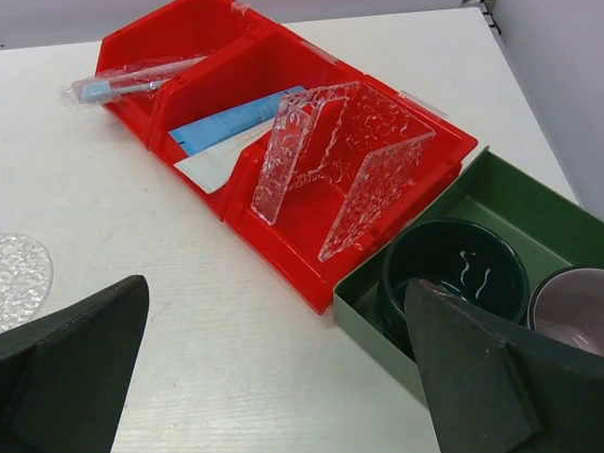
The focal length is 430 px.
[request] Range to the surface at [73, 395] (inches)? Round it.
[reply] Approx. 4 inches
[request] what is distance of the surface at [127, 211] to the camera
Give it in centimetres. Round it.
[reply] Approx. 41 centimetres
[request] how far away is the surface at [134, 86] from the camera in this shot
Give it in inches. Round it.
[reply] Approx. 18 inches
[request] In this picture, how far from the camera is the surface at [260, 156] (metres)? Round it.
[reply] Approx. 0.34 metres
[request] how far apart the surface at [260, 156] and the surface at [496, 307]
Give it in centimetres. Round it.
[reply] Approx. 21 centimetres
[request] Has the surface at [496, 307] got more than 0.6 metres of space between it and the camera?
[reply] Nope
